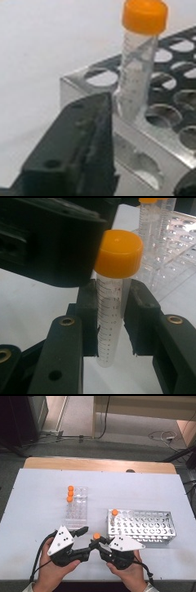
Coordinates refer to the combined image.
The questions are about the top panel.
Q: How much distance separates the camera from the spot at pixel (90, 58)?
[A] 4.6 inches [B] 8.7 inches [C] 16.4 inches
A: C
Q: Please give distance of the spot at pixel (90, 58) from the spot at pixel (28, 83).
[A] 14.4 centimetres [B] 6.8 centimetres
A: B
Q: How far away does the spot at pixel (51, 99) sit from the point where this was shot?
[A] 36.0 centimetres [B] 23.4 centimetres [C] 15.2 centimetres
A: A
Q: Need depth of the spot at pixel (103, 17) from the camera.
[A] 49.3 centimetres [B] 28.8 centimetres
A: A
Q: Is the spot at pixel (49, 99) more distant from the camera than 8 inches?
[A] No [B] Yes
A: B
